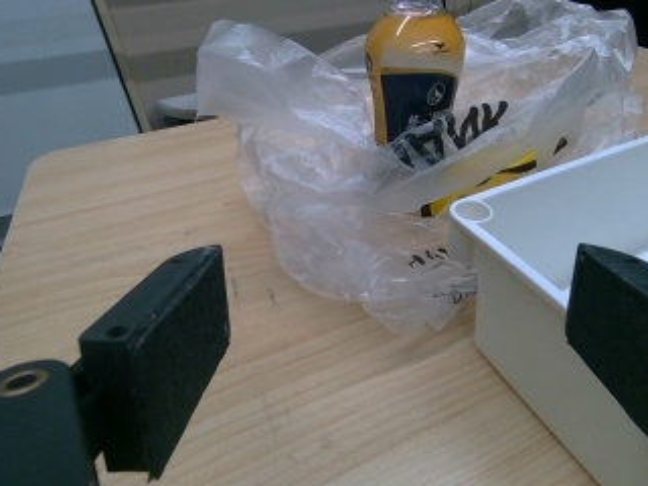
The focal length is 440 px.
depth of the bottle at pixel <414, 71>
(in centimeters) Around 24.4 cm
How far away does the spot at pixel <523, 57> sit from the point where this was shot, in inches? Around 12.1 in
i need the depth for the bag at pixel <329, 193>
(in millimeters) Around 217 mm
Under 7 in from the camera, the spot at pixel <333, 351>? Nope
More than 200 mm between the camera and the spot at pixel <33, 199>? Yep
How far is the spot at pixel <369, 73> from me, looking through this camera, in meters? Around 0.265 m
